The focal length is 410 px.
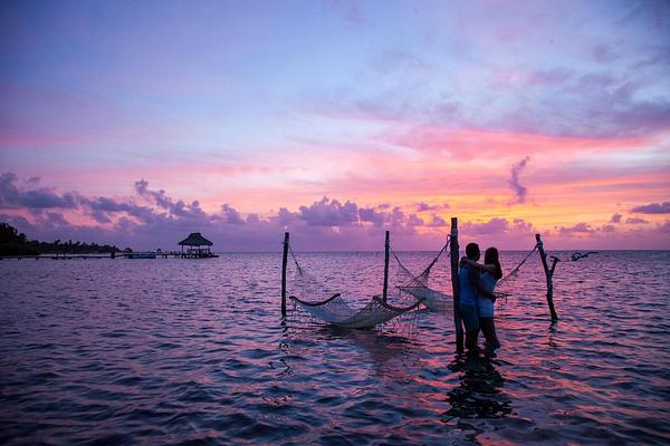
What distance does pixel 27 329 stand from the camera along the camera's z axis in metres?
14.4

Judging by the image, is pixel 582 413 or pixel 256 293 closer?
pixel 582 413

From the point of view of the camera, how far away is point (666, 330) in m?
14.2

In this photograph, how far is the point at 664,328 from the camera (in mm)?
14578

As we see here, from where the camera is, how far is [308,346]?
12.5 meters

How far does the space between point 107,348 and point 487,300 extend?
34.6 feet

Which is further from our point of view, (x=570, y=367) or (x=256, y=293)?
(x=256, y=293)

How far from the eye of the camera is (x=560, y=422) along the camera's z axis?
6.68m

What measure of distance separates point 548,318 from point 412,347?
26.9 feet

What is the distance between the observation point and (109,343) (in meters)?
12.4

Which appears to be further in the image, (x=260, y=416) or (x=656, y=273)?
(x=656, y=273)

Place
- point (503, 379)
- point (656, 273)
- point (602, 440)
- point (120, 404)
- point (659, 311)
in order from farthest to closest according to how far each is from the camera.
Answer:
1. point (656, 273)
2. point (659, 311)
3. point (503, 379)
4. point (120, 404)
5. point (602, 440)

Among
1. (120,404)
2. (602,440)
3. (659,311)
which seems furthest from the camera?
(659,311)

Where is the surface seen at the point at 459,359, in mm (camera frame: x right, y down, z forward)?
(3172, 3485, 10500)

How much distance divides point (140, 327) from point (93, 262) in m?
72.0

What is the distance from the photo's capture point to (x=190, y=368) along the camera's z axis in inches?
388

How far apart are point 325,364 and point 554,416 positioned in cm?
530

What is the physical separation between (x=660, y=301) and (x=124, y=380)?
2583 centimetres

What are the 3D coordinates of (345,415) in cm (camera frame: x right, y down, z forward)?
(18, 329, 704)

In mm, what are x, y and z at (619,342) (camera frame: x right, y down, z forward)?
(8575, 3622, 12438)

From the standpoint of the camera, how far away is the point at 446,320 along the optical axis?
673 inches

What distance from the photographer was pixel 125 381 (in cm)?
879

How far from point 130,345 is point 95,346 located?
937mm
